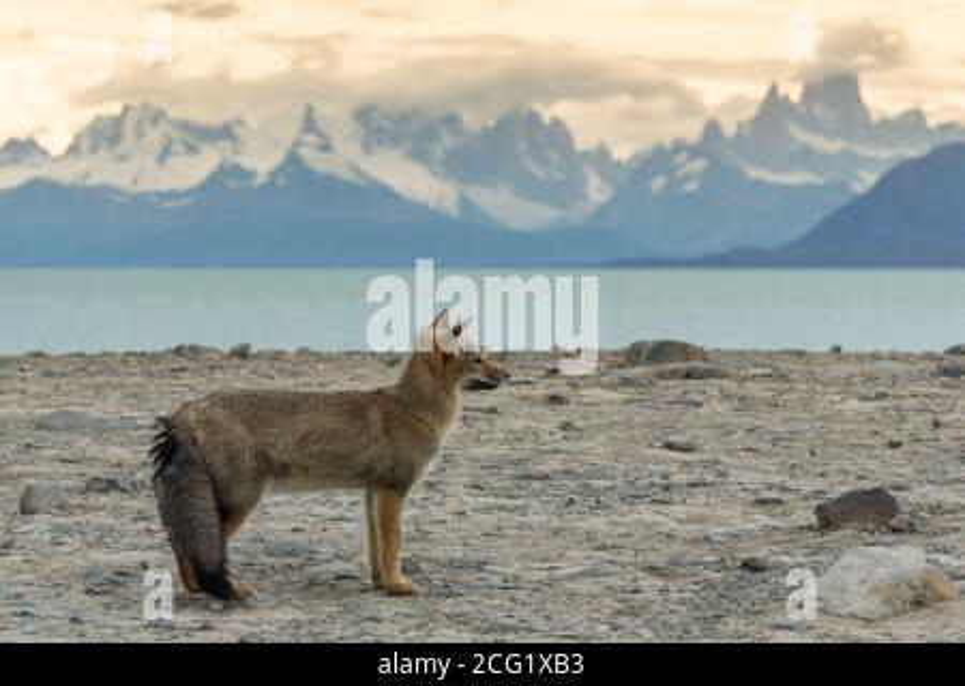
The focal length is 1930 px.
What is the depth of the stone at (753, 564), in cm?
1466.4
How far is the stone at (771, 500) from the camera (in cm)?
1831.2
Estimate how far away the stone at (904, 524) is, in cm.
1631.2
